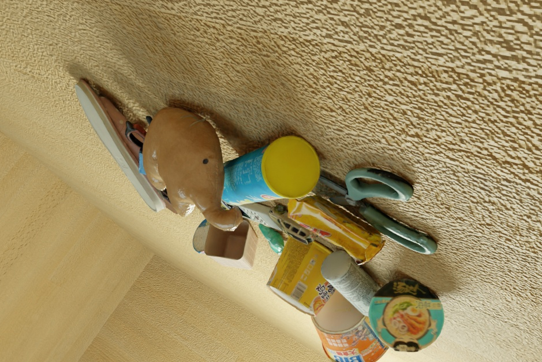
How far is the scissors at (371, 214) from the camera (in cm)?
61.1
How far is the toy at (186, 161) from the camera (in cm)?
72.6
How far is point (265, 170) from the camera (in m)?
0.66
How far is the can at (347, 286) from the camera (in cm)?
92.6
